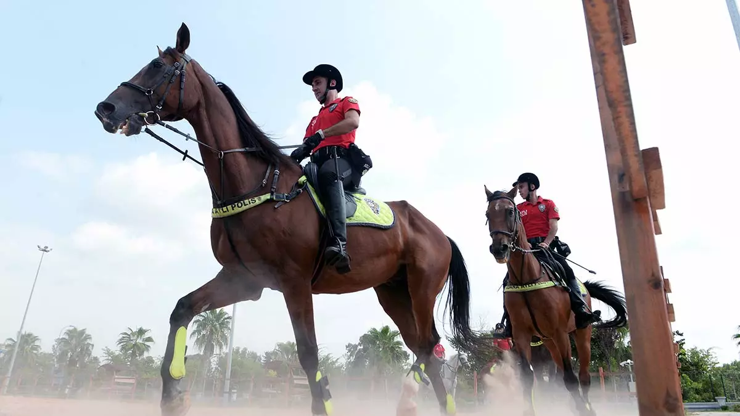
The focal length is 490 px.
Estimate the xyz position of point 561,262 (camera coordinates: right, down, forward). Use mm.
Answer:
(3537, 1002, 9016)

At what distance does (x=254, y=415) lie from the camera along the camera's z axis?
42.6 feet

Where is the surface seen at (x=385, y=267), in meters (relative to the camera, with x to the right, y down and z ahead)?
(0.17, 0.68, 5.54)

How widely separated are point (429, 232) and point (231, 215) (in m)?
2.77

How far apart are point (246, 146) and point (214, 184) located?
0.51 m

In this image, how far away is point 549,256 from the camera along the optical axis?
8766mm

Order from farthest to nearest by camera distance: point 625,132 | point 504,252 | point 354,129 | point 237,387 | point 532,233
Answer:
1. point 237,387
2. point 532,233
3. point 504,252
4. point 354,129
5. point 625,132

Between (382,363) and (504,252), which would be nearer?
(504,252)

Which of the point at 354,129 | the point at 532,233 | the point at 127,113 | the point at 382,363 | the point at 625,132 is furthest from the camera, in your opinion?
the point at 382,363

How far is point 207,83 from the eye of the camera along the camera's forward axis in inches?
188

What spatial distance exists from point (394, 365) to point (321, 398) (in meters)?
56.3

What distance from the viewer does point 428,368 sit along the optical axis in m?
5.91

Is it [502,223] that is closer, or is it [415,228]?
[415,228]

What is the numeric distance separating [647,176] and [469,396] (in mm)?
26260

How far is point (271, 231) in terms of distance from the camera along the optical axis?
4371 mm

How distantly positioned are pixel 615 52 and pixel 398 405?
15.2ft

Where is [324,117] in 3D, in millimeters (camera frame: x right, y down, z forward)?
(-515, -1031, 5551)

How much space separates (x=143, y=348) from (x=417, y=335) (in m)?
74.8

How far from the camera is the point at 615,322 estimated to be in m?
10.5

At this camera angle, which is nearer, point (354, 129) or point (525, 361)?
point (354, 129)

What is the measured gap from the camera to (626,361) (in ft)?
110

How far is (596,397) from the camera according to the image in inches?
937

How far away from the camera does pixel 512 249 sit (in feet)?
26.1
